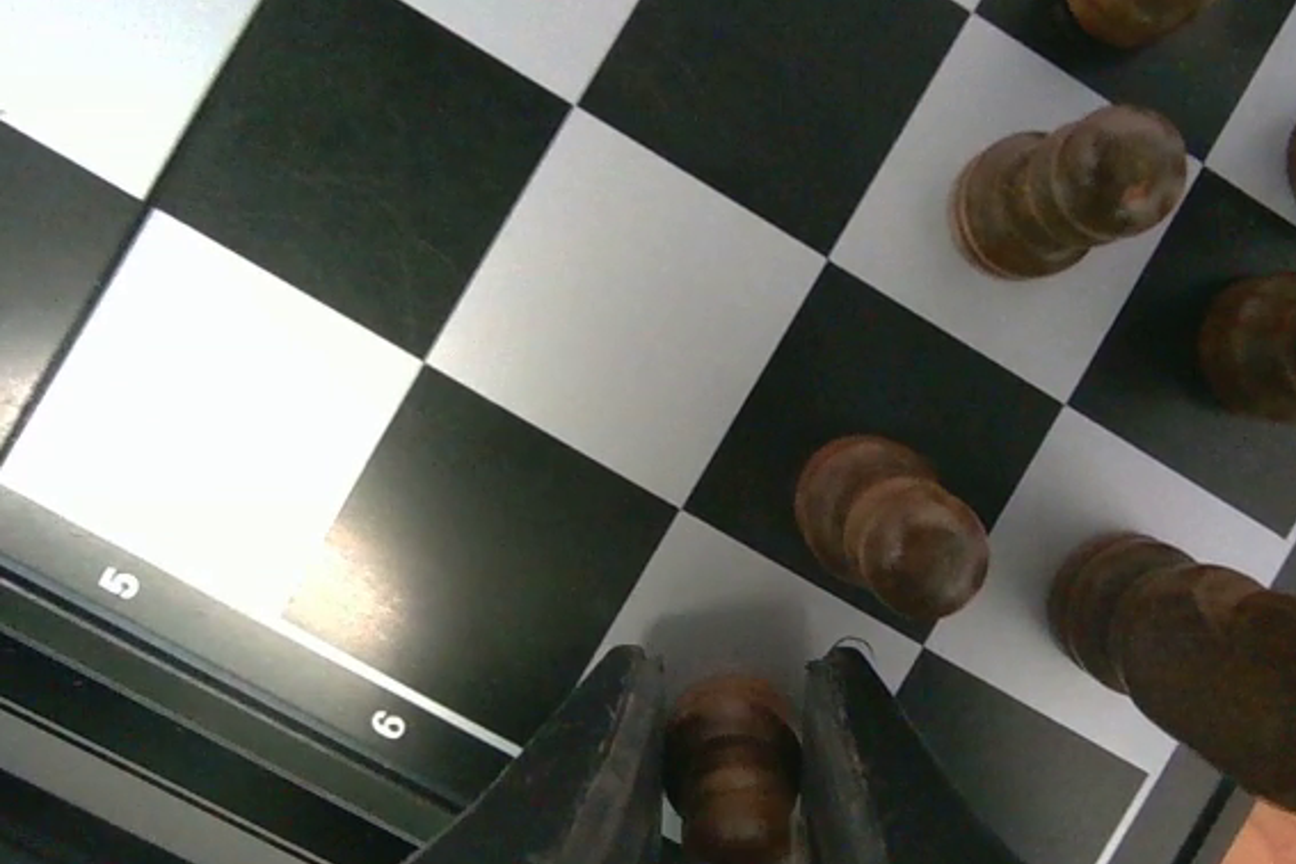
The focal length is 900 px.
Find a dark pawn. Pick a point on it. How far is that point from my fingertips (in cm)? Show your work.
Where the fingertips would meet: at (742, 702), depth ≈ 9.5 cm
Dark pawn: at (737, 776), depth ≈ 8.5 cm
Ahead = object depth - fingertip depth = 8.5 - 9.5 = -1.0 cm
Right of the fingertips ≈ -0.1 cm
Down from the fingertips ≈ 0.3 cm
Straight-line distance = √(ahead² + right² + down²) = √((-1.0)² + (-0.1)² + 0.3²) = 1.0 cm
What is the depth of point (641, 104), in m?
0.095
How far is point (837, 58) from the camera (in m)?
0.097
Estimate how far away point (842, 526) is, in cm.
8.6
